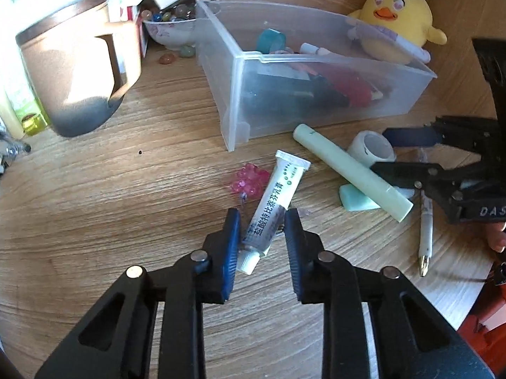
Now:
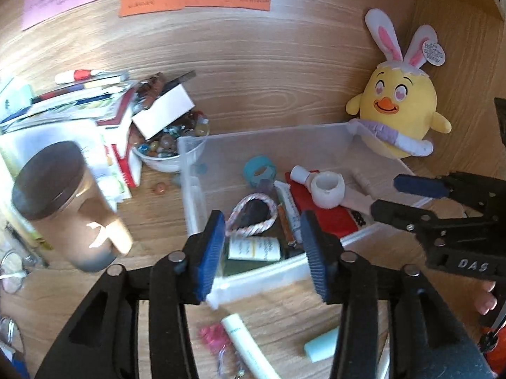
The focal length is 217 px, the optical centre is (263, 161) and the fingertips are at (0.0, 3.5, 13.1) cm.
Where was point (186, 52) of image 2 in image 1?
out of view
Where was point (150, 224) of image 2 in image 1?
[154, 85]
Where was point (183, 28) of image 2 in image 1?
out of view
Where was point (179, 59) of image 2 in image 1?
out of view
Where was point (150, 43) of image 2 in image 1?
out of view
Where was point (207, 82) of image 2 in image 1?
out of view
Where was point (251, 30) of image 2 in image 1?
out of view
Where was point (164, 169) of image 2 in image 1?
[176, 37]
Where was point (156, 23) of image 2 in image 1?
out of view
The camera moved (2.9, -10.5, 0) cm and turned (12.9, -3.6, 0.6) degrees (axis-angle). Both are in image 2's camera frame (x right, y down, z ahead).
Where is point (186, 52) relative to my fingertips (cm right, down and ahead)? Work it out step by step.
Match in image 1: out of view, so can't triangulate
Depth by eye ≈ 25.8 cm
Right of the camera ≈ -10.6 cm
Down from the camera ≈ -14.9 cm
From the fingertips = (right, down, depth) - fingertips = (-10.6, -14.9, 25.8) - (0.0, 3.5, 13.1) = (-10.6, -18.4, 12.7) cm
Would closing now pinch that exact spot? no
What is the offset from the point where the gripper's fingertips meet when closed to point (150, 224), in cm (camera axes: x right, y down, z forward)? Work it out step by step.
Match in image 1: (154, 85)
Lens distortion: too large to triangulate
Depth by eye ≈ 21.9 cm
Right of the camera ≈ -13.0 cm
Down from the camera ≈ 7.3 cm
From the fingertips = (right, down, depth) - fingertips = (-13.0, 7.3, 21.9) - (0.0, 3.5, 13.1) = (-13.0, 3.8, 8.8) cm
Would closing now pinch that exact spot? no
